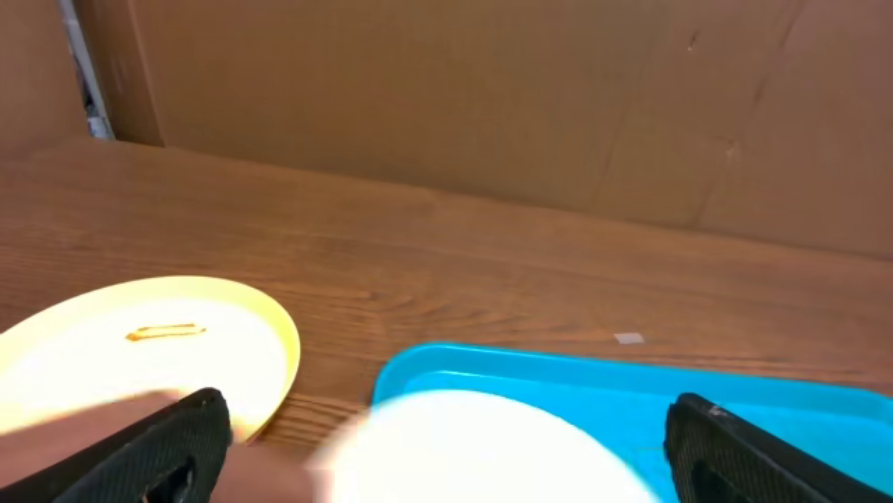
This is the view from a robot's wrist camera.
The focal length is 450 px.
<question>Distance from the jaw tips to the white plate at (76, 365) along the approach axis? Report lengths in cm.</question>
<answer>15.8</answer>
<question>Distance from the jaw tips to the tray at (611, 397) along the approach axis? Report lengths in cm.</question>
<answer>17.9</answer>
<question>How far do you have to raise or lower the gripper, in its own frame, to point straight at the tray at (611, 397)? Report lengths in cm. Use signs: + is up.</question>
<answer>-16.7</answer>
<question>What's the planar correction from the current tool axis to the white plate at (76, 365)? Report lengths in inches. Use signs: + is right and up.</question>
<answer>[-9.6, -4.8]</answer>
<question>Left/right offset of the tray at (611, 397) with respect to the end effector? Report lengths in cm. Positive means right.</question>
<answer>11.9</answer>
